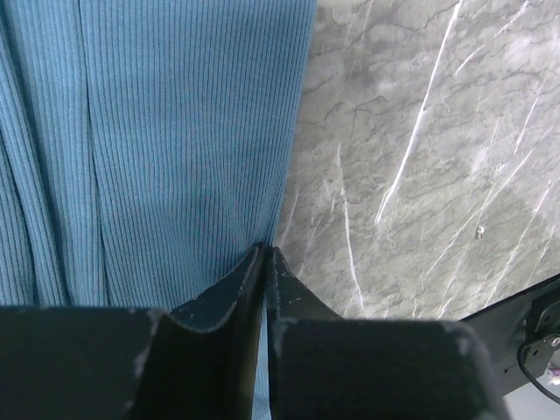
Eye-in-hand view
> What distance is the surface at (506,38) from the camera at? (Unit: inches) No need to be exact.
6 inches
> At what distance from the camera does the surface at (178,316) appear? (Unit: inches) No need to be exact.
3 inches
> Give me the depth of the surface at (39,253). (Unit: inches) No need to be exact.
5 inches
